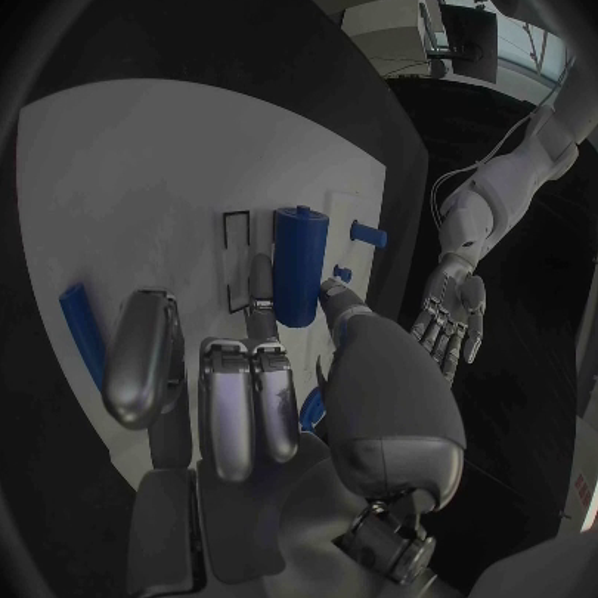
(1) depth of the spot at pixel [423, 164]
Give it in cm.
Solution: 46.4cm.
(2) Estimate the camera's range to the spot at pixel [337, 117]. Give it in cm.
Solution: 17.9cm.
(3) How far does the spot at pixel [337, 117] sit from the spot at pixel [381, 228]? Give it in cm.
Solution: 19.4cm.
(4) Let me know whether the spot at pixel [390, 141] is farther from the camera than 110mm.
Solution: Yes.
